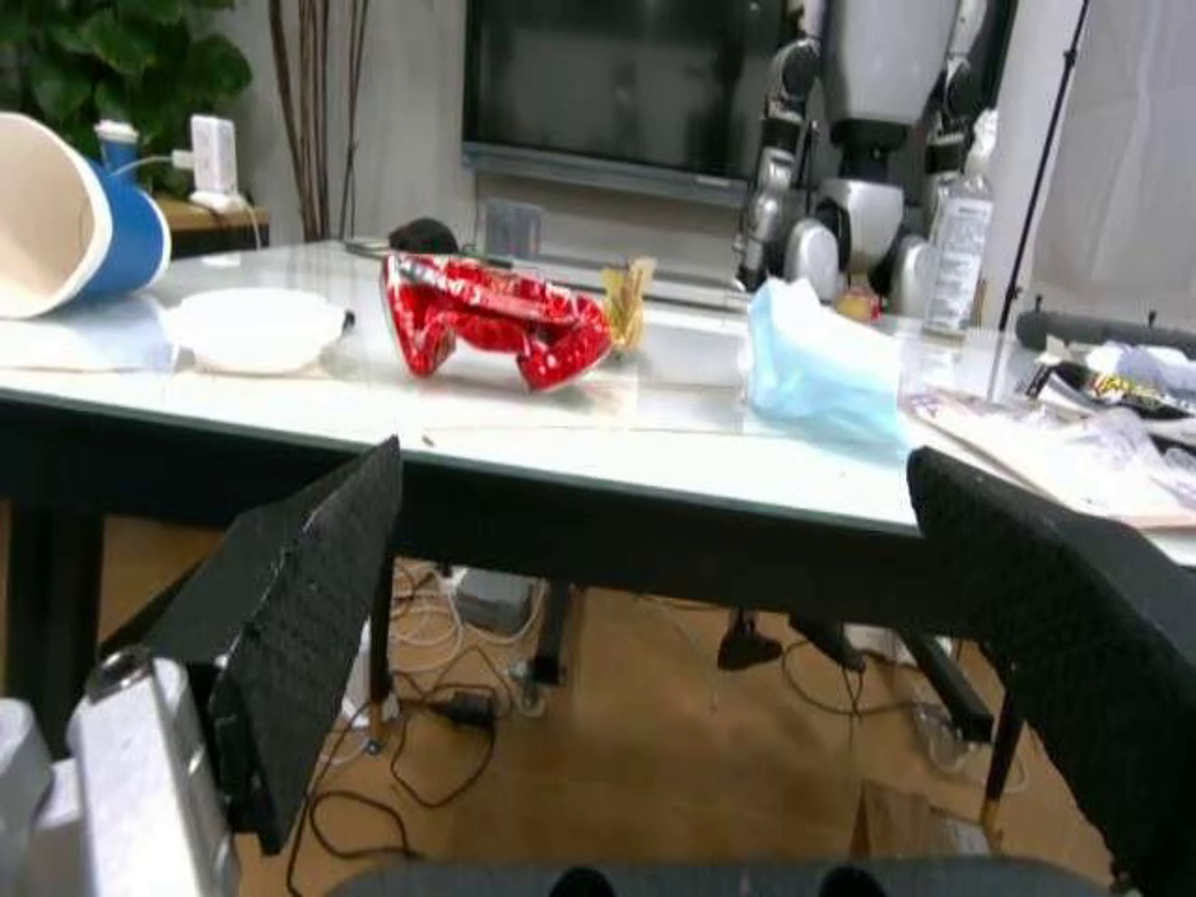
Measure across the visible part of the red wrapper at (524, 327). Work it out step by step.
Actual size ≈ 12.0 cm
Opposite edges: (389, 310), (612, 339)
Size in the image = √((612 - 389)² + (339 - 310)²) = 225 px
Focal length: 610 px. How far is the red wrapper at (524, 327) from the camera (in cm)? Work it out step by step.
Depth = focal length × actual size / size in the image = 610 × 12.0 / 225 = 32.5 cm
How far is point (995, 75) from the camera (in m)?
2.106
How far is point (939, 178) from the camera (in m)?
1.111
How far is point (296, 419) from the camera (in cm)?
27.4
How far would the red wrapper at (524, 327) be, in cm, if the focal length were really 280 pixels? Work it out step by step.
Depth = focal length × actual size / size in the image = 280 × 12.0 / 225 = 14.9 cm
